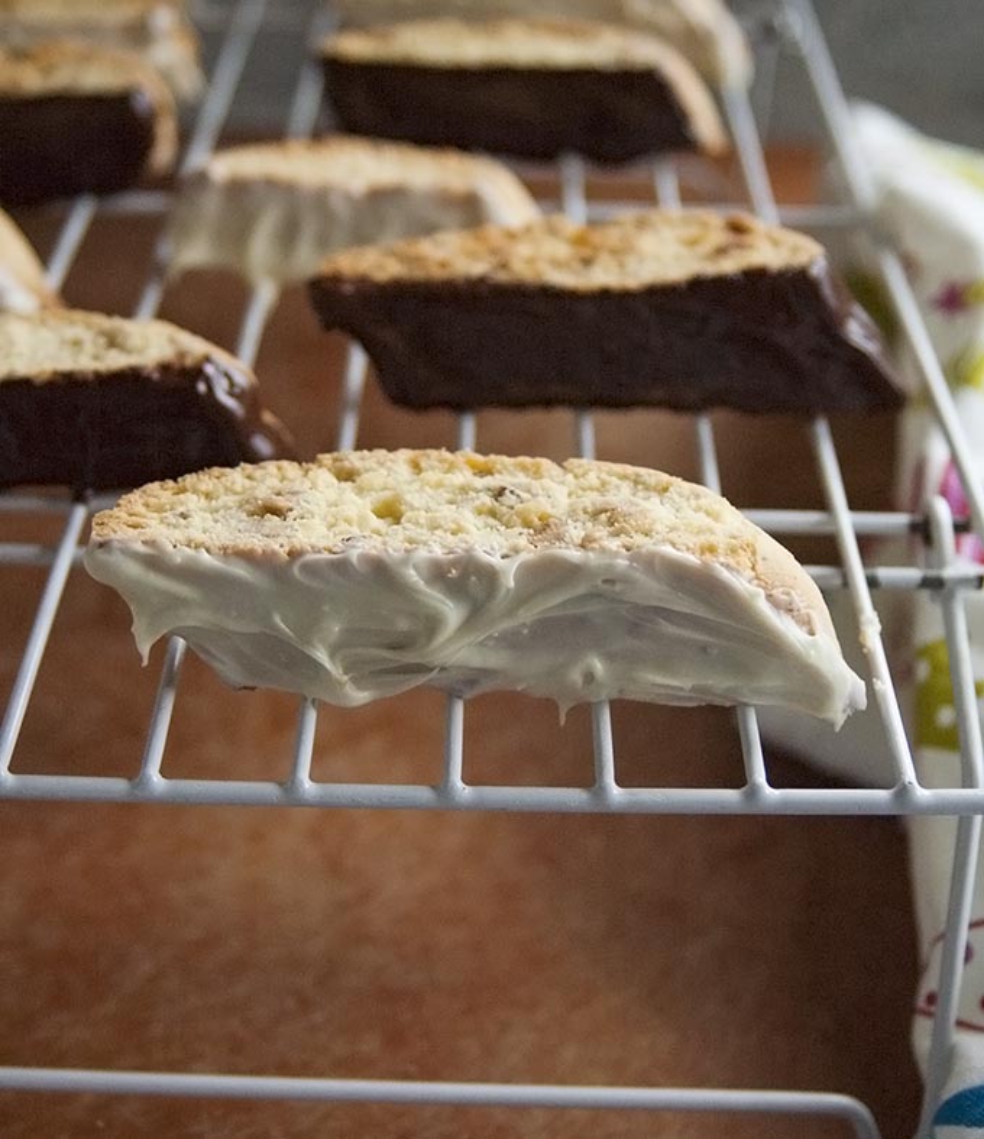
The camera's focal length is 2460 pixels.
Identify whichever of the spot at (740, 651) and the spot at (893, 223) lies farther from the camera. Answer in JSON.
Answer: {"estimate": "spot at (893, 223)"}
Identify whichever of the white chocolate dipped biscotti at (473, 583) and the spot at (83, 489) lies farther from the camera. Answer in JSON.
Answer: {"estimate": "spot at (83, 489)"}
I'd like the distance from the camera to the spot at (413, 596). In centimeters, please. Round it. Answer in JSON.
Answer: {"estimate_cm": 36}
